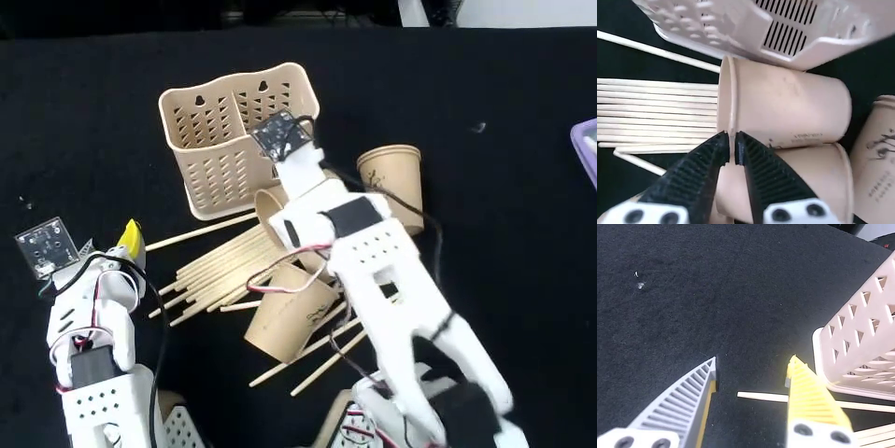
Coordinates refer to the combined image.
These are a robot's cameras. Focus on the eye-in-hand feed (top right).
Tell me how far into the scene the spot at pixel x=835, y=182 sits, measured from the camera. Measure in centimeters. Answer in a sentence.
Looking through the camera, the spot at pixel x=835, y=182 is about 14.3 cm away.
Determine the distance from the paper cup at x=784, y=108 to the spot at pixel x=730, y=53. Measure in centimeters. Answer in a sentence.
The estimated distance from the spot at pixel x=730, y=53 to the paper cup at x=784, y=108 is 7.5 cm.
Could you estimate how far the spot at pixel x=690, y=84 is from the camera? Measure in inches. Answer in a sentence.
Looking through the camera, the spot at pixel x=690, y=84 is about 7.8 in away.
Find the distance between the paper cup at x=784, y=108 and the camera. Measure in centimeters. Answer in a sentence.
From the viewpoint of this photo, the paper cup at x=784, y=108 is 14.2 cm away.
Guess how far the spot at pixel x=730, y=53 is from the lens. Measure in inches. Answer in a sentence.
The distance between the lens and the spot at pixel x=730, y=53 is 7.4 in.
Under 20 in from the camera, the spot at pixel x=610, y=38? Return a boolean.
true
